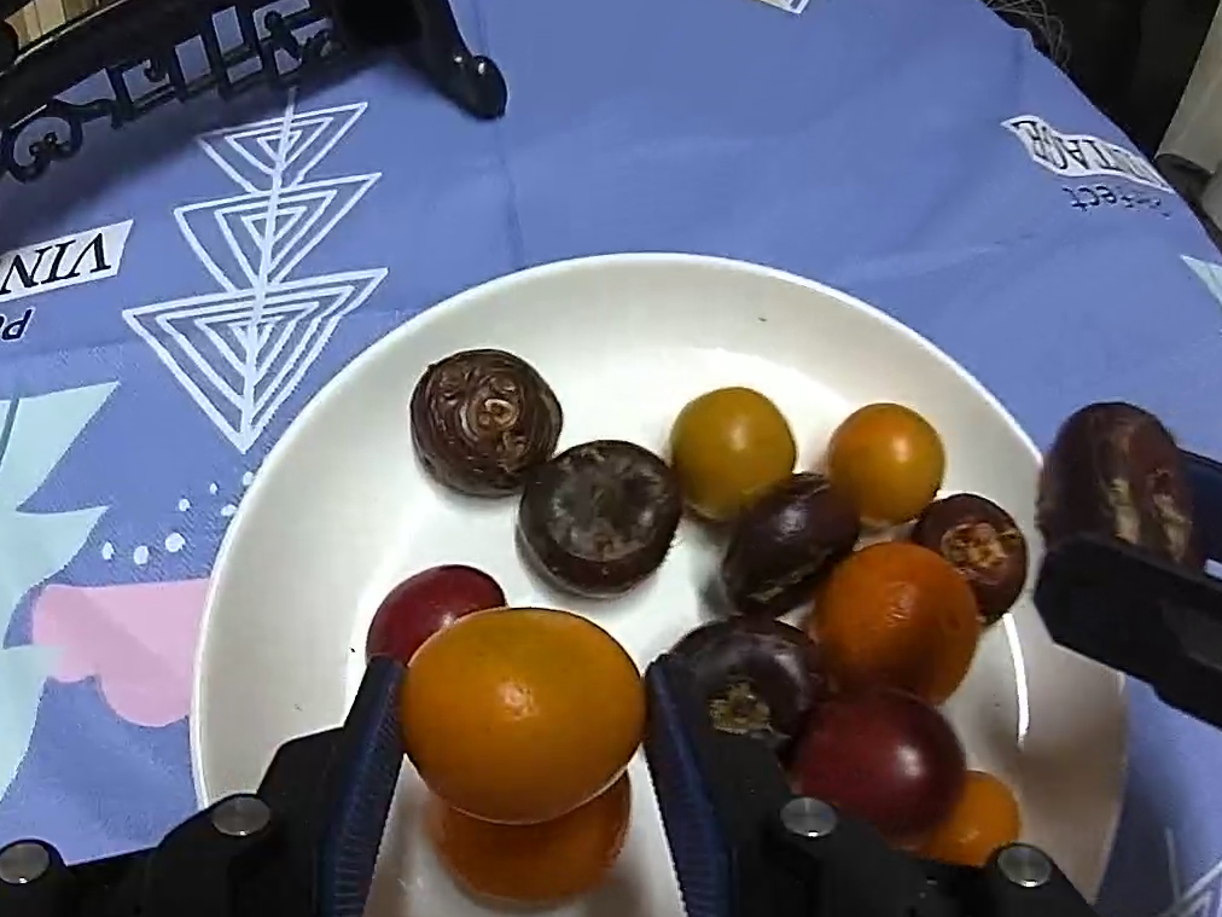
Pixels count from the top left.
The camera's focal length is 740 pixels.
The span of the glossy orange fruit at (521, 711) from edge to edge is 4 centimetres.
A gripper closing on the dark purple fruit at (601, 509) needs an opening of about 4 centimetres.
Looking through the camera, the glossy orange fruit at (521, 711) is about 10 centimetres away.
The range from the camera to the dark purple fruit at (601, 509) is 19 centimetres.
